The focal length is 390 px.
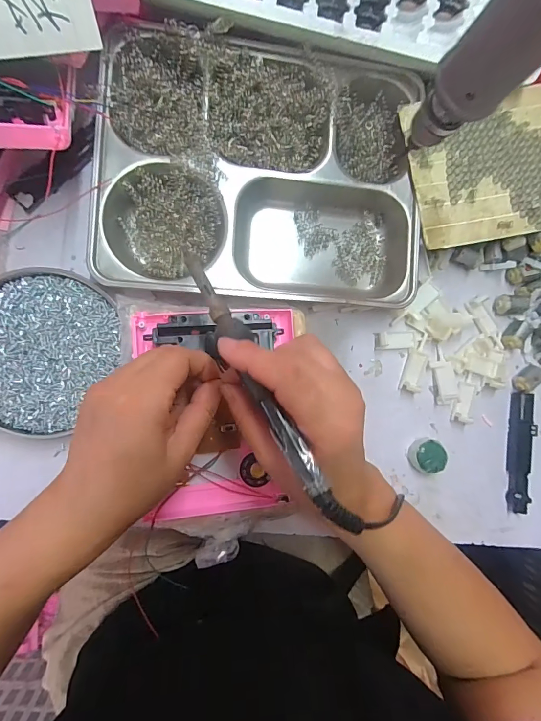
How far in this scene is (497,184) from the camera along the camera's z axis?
35.6cm

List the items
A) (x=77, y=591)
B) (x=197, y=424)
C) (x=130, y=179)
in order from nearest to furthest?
1. (x=197, y=424)
2. (x=130, y=179)
3. (x=77, y=591)

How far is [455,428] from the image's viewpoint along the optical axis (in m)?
0.39

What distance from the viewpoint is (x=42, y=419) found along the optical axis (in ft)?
1.02

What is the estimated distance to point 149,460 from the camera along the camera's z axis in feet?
0.74

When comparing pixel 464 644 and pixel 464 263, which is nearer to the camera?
pixel 464 644

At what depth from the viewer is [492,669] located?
0.27 meters

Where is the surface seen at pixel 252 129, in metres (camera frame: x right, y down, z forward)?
(-0.015, -0.201, 0.335)

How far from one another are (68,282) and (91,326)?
0.04 m

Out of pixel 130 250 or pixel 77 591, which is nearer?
pixel 130 250

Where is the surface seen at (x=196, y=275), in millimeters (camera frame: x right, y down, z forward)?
(-48, -55, 250)

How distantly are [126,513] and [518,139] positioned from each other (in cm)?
44.8

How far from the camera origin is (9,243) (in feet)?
1.09

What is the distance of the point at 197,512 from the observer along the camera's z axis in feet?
1.03

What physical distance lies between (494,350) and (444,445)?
0.365ft

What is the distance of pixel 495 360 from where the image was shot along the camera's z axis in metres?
0.39

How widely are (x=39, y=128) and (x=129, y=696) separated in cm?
44.2

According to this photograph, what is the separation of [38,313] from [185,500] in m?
0.19

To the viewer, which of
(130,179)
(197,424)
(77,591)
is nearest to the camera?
(197,424)

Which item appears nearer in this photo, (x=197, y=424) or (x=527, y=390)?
(x=197, y=424)

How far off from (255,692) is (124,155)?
499mm

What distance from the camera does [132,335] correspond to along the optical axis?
0.31 metres

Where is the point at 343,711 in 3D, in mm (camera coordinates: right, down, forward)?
(69, 335, 368)
